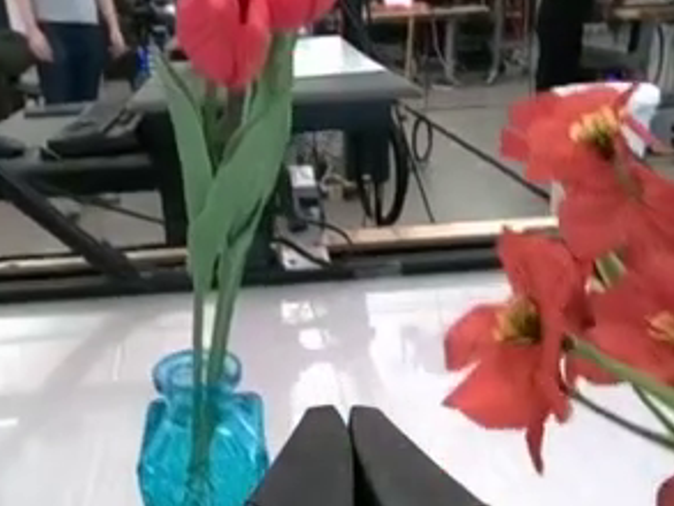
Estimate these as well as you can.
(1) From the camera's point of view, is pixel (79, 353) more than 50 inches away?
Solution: nope
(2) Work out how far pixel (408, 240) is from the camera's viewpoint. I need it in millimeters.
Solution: 907 millimeters
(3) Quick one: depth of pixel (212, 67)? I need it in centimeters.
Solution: 24.8 centimeters
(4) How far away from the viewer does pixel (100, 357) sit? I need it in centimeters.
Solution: 66.8 centimeters
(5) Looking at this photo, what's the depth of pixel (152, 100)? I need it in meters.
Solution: 1.213 meters
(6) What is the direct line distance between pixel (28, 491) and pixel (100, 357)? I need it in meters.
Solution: 0.199 meters
